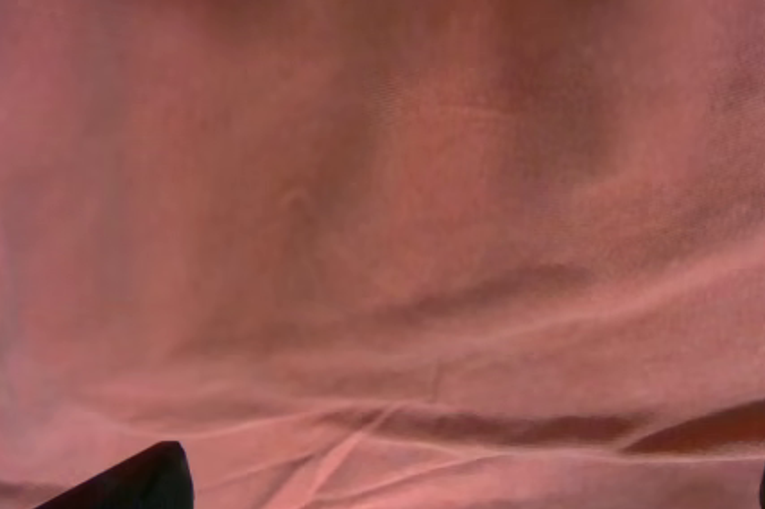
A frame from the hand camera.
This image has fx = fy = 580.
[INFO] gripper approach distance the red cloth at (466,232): 0.08 m
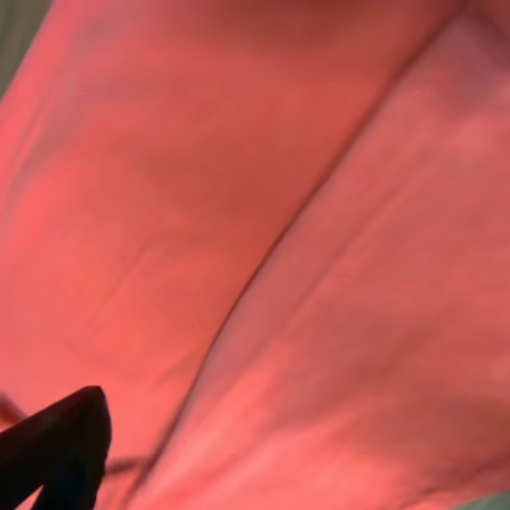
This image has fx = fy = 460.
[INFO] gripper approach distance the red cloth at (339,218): 0.13 m
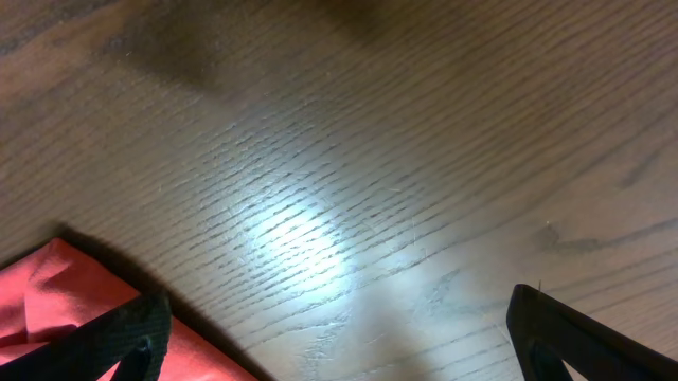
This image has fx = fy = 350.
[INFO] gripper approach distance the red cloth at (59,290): 0.05 m
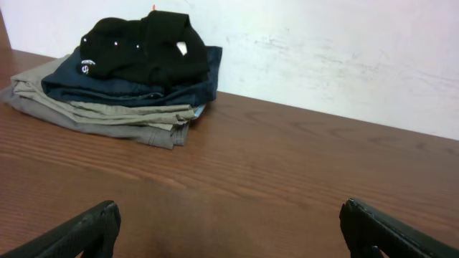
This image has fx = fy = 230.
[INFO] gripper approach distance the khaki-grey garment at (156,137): 0.25 m
